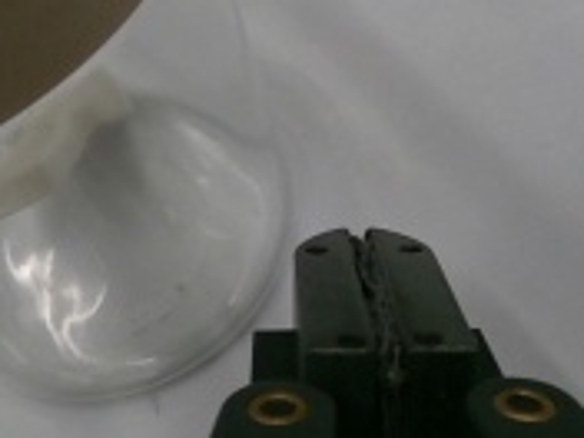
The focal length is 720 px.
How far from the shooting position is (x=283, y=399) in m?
0.072

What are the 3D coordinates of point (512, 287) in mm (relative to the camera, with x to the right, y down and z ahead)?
(45, 14, 146)

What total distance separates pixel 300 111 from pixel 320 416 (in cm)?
11.5

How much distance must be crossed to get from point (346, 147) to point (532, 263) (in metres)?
0.049

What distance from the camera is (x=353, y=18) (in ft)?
0.607

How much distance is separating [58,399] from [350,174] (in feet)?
0.264

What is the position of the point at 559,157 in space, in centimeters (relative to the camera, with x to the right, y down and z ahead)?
(5.9, -1.3, 15.8)

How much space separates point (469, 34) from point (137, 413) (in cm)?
11.8

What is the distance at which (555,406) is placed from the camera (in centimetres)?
6.9

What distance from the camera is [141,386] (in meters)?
0.151

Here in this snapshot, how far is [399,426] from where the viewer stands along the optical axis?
76 mm

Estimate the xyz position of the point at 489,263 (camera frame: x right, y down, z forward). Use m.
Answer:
(0.041, 0.009, 0.149)

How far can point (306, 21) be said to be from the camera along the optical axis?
187 mm

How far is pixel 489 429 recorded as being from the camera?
2.59 inches

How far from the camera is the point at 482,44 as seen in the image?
0.176m

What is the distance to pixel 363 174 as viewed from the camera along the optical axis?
0.163 m
